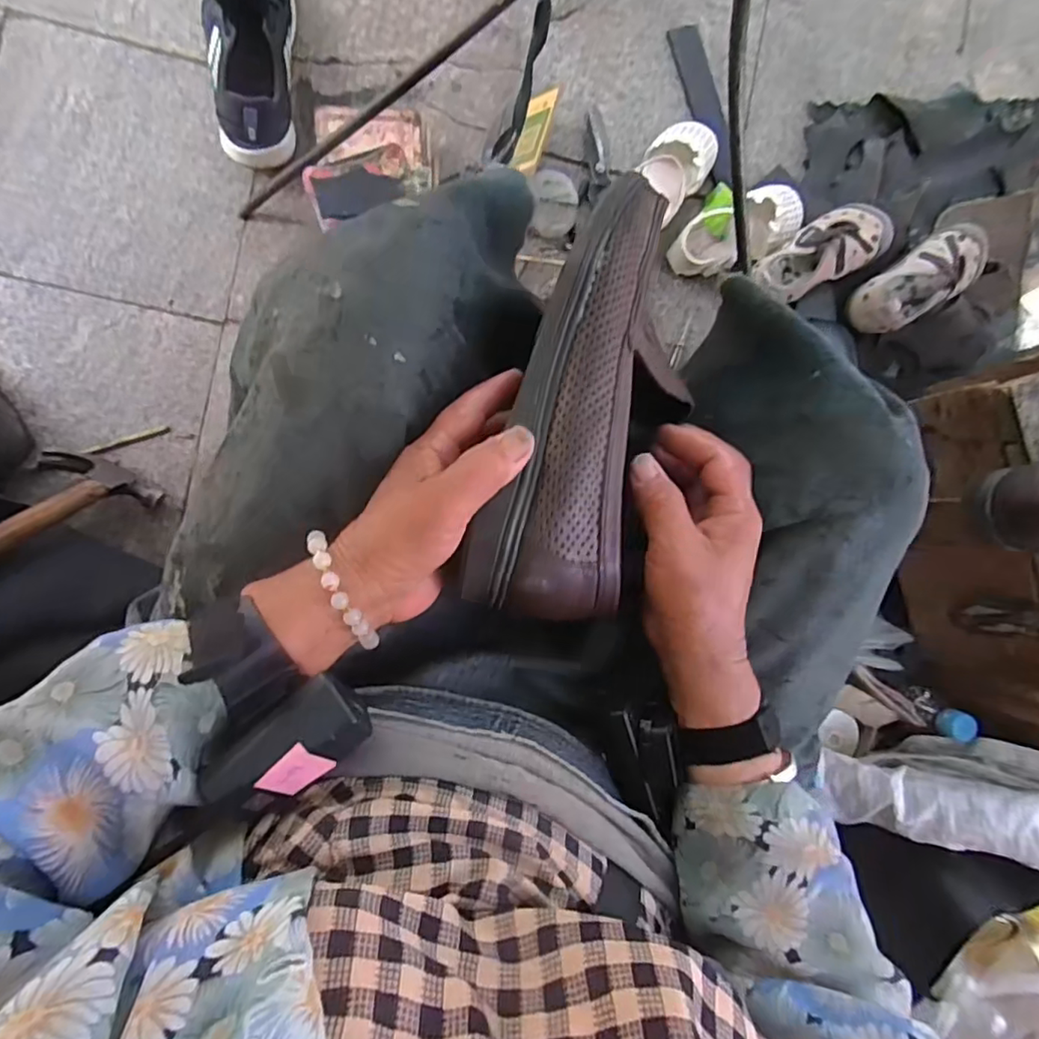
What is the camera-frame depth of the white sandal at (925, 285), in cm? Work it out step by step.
Edges: (852, 328), (985, 231)
Physical size across the view ≈ 20.6 cm
Size in pixels = √((985 − 852)² + (328 − 231)²) = 165 px
Focal length ≈ 600 px
Distance = focal length × physical size / size in pixels = 600 × 20.6 / 165 = 74.9 cm
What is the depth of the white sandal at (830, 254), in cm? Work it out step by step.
Edges: (756, 284), (889, 216)
Physical size across the view ≈ 18.5 cm
Size in pixels = √((889 − 756)² + (284 − 216)²) = 149 px
Distance = focal length × physical size / size in pixels = 600 × 18.5 / 149 = 74.5 cm
